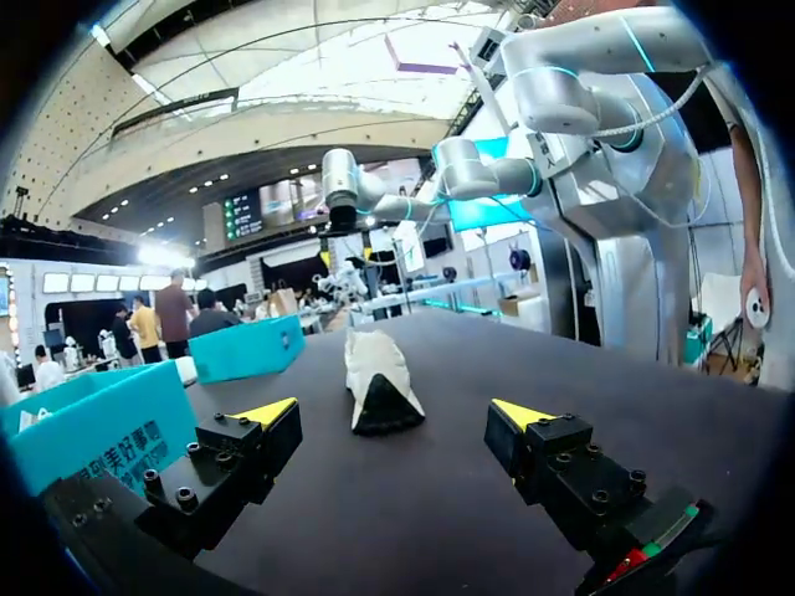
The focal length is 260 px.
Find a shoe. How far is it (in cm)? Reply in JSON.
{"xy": [379, 386], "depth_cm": 28.2}
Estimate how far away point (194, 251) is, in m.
5.46
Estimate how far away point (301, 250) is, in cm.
635.2
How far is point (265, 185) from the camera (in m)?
5.80
